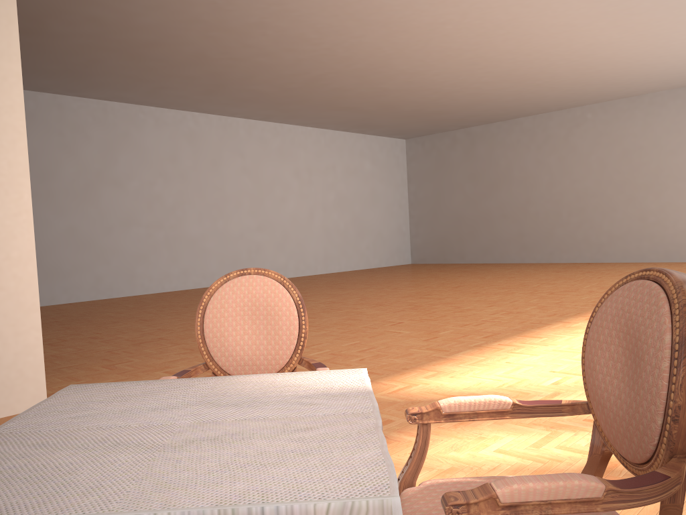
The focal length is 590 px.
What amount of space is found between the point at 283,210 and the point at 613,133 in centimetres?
846

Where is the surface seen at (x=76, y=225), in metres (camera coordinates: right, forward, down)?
(-5.21, 11.59, -0.76)

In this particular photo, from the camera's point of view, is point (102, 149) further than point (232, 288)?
Yes

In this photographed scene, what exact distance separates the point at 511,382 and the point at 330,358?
5.34 ft

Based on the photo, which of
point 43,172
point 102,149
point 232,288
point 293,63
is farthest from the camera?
point 102,149

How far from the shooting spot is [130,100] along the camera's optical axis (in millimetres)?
12157

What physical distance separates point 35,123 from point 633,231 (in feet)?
44.0

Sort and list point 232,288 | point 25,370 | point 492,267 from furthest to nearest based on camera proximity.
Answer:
point 492,267, point 25,370, point 232,288

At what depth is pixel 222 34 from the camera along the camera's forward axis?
8.55m

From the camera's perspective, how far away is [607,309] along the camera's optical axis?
1.27 meters

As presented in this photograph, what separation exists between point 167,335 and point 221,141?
27.0 ft

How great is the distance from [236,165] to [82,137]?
3683 millimetres

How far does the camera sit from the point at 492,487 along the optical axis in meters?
0.95

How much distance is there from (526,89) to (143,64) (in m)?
7.99

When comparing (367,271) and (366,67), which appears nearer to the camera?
(366,67)

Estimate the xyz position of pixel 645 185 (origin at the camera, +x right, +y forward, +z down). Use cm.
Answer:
(725, 1424, -190)

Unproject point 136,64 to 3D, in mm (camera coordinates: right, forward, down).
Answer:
(-3380, 9716, -3279)

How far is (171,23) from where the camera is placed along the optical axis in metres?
8.03

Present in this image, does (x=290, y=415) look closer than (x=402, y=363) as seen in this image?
Yes

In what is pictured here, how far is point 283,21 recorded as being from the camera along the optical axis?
8.14 meters

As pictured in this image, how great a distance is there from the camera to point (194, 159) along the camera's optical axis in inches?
532

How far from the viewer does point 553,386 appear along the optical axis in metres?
3.78

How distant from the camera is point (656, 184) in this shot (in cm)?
1407
